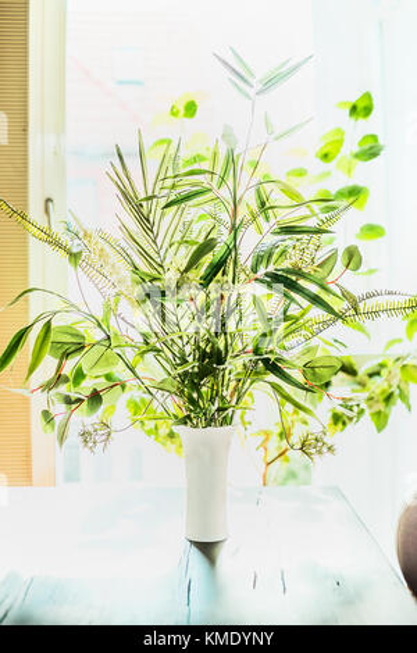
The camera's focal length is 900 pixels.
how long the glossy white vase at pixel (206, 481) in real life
Roughly 23 cm at its longest.
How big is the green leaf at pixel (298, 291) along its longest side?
around 16 cm
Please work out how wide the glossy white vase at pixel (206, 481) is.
Best guess: 8 cm.
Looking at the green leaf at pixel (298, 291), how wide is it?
It measures about 2 cm.
